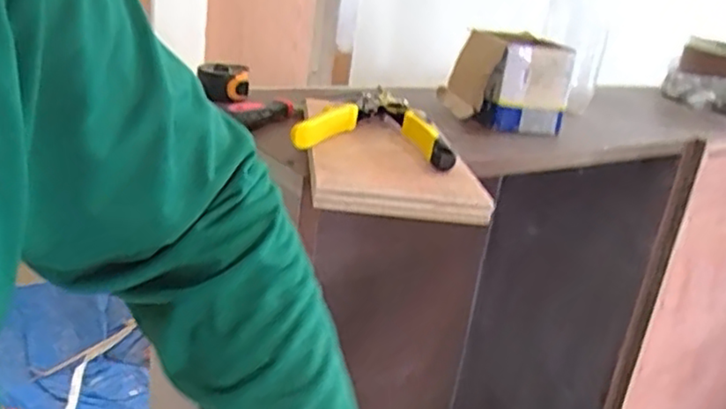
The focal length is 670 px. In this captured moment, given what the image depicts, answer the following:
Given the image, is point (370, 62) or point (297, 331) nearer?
point (297, 331)

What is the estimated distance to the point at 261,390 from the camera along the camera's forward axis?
1.219ft

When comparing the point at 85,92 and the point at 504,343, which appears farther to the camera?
the point at 504,343

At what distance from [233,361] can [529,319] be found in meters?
0.93

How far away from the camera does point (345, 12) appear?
4.139 feet

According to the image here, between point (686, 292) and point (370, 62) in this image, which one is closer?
point (686, 292)

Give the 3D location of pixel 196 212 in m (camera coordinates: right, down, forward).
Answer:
(-0.090, 0.005, 0.362)

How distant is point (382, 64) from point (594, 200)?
0.55m

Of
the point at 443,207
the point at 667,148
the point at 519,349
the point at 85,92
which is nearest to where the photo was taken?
the point at 85,92

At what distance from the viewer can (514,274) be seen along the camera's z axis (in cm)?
121.1

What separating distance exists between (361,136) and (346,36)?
2.257 ft

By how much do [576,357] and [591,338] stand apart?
0.168 feet

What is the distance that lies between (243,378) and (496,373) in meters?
1.01

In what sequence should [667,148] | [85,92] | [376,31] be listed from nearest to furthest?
1. [85,92]
2. [667,148]
3. [376,31]

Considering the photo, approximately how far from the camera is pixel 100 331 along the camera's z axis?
2059mm

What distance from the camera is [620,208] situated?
100.8 cm

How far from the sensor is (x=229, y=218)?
0.38m

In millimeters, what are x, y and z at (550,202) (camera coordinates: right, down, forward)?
(306, -4, 1098)

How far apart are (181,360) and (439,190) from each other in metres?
0.24

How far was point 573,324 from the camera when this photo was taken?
1.17 metres

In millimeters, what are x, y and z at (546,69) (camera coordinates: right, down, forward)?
(223, -164, 814)

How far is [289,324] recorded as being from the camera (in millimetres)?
380

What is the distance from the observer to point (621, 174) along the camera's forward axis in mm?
979
